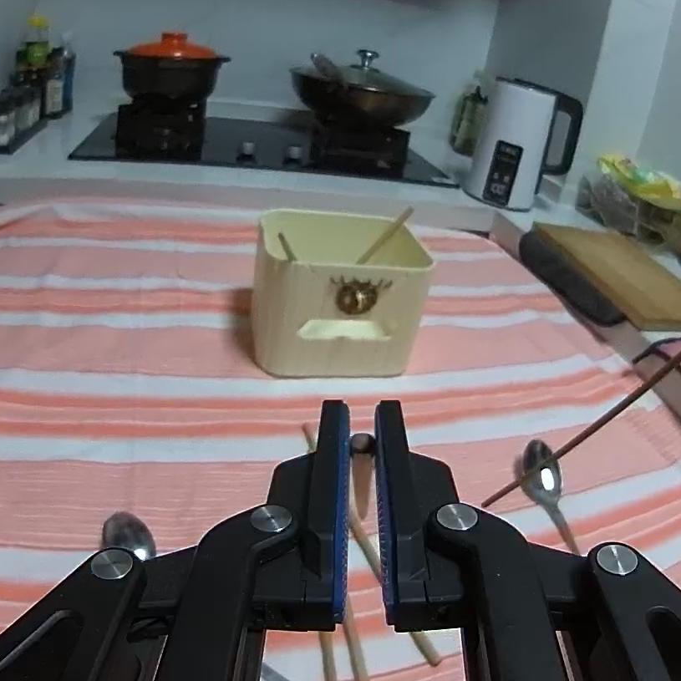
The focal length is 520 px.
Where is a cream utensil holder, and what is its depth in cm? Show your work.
Pixel: (326, 314)
Endpoints: (253, 290), (424, 303)
Size in pixels = sqrt((424 - 253)**2 + (303 - 290)**2) = 171 px
Real size ~ 16.2 cm
Depth = focal length * real size / size in pixels = 520 * 16.2 / 171 = 49.3 cm
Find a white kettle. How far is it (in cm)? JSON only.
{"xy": [520, 129], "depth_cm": 88.2}
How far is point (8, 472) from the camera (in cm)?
31.0
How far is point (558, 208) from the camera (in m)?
1.04
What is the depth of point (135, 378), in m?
0.44
